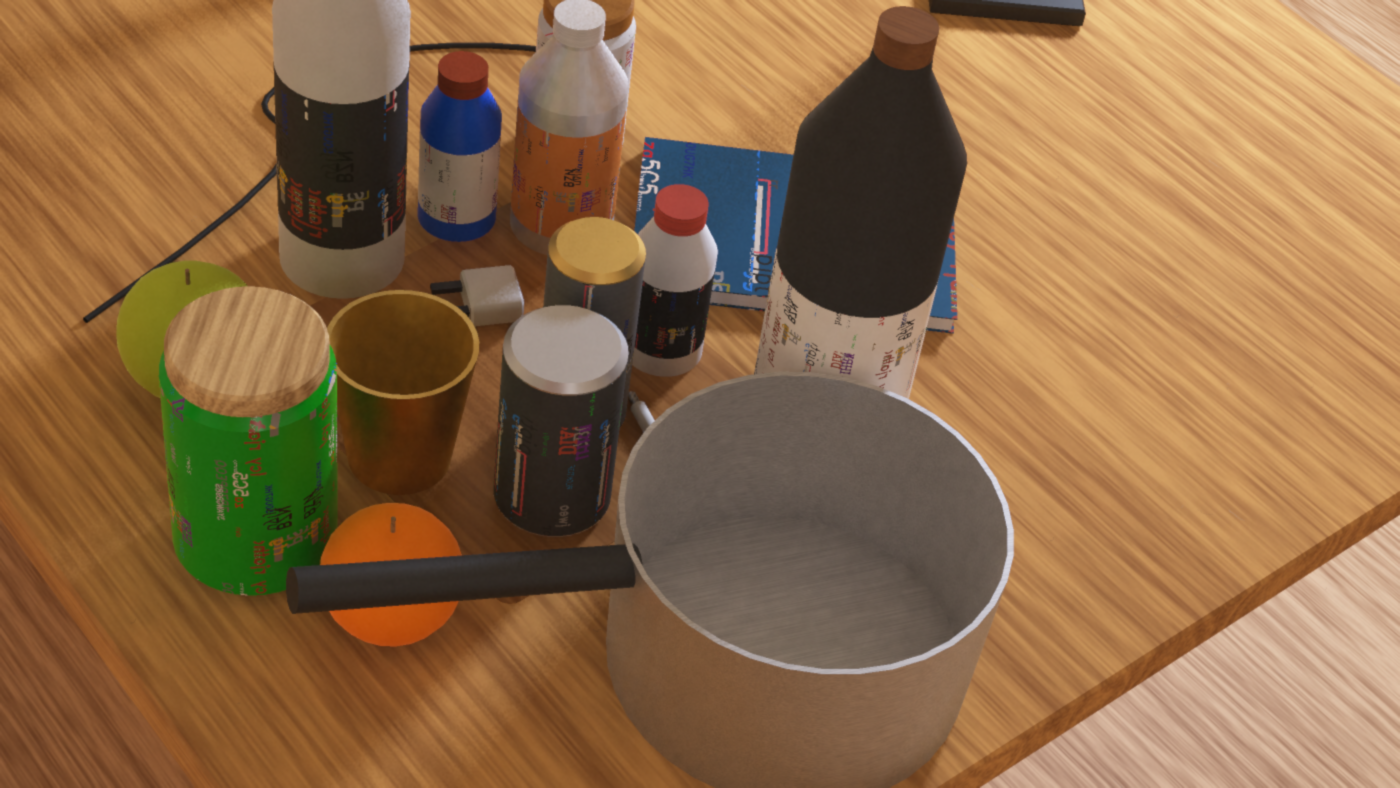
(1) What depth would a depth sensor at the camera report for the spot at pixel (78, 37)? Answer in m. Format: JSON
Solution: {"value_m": 1.53}
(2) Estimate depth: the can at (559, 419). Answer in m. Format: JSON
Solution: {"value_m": 1.20}
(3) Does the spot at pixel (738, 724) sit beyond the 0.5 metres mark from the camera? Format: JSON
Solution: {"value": true}
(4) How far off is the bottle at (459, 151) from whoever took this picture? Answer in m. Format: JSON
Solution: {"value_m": 1.38}
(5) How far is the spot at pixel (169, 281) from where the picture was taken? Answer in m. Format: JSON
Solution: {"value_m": 1.28}
